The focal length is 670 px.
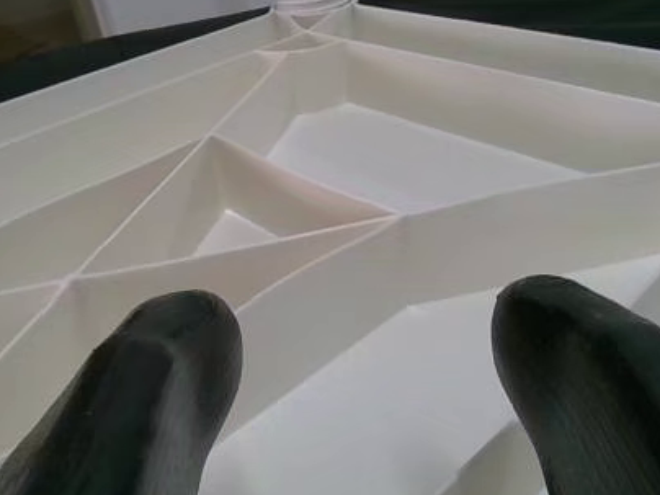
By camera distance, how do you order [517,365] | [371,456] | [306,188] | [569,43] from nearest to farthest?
[517,365], [371,456], [306,188], [569,43]

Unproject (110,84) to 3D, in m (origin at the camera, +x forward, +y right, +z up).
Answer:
(0.304, -0.099, 0.073)

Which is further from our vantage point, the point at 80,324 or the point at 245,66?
the point at 245,66

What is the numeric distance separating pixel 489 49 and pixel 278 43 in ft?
0.332

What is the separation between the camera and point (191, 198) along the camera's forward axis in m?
0.233

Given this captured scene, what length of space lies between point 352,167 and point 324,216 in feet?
0.256

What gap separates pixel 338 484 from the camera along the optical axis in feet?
0.489

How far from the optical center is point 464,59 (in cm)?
31.5

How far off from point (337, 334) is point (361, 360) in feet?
0.033

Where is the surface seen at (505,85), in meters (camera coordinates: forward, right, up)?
(0.258, 0.066, 0.061)

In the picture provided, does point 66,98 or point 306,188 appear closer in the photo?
point 306,188

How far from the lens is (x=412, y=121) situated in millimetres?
309

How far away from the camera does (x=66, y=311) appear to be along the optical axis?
0.171m

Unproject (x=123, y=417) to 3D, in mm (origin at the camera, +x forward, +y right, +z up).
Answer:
(65, -20, -17)

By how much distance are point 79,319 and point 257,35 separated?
21.0 centimetres

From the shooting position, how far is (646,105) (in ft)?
0.708

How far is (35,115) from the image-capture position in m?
0.286

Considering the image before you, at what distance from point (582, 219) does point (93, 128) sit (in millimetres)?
193

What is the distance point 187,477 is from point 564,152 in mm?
205

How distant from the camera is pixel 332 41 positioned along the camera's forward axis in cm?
32.4

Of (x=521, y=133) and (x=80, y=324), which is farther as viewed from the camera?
(x=521, y=133)

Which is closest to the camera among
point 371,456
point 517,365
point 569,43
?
point 517,365

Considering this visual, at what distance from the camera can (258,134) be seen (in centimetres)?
30.3
